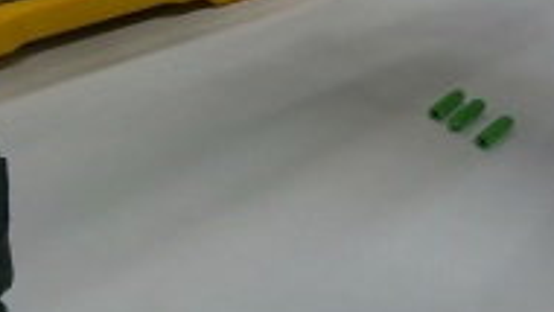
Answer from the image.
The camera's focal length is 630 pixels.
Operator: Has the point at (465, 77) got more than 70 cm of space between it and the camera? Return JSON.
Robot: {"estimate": false}
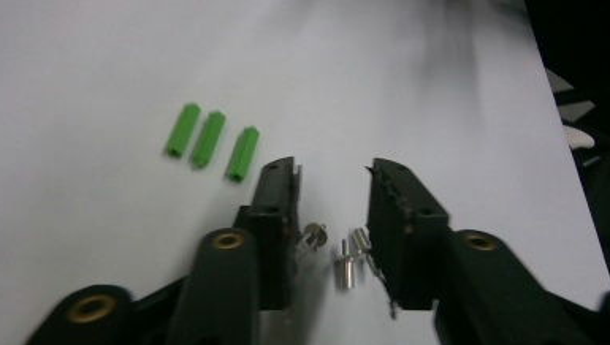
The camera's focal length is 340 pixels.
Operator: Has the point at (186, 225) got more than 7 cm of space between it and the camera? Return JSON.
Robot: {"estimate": true}
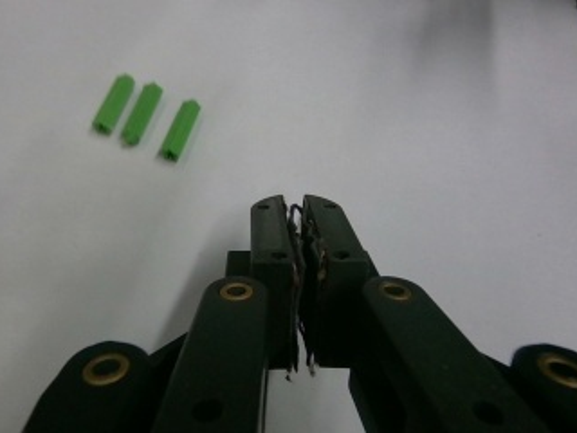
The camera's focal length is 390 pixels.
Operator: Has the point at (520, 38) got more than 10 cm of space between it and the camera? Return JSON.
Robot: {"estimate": true}
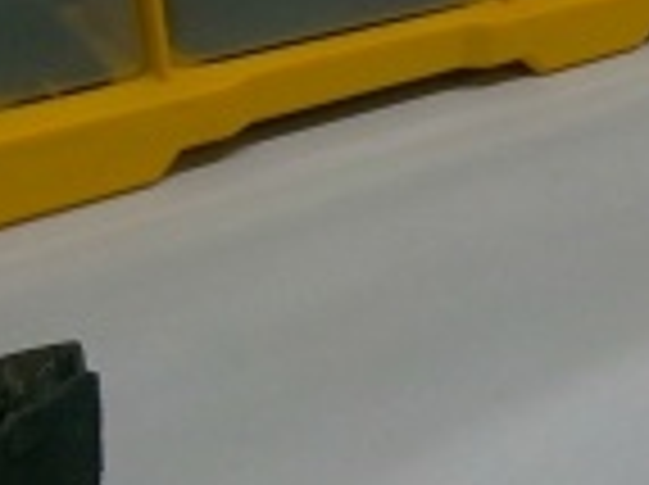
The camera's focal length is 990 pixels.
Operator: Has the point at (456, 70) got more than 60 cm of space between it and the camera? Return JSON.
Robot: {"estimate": false}
